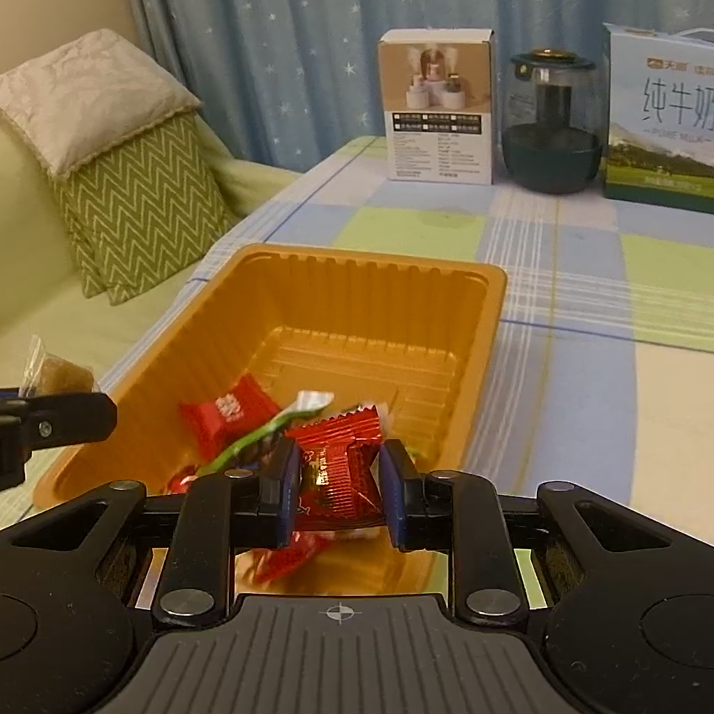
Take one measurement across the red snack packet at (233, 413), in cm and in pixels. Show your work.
Physical size ≈ 5.8 cm
Edge pixels: (192, 433), (268, 396)
Size in the image = √((268 − 192)² + (433 − 396)²) = 85 px
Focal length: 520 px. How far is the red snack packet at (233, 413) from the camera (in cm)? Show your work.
Depth = focal length × physical size / size in the image = 520 × 5.8 / 85 = 35.5 cm
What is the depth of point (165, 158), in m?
1.163
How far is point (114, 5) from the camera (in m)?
1.288
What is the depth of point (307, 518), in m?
0.130
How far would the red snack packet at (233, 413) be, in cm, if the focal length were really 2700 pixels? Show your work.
Depth = focal length × physical size / size in the image = 2700 × 5.8 / 85 = 184.2 cm
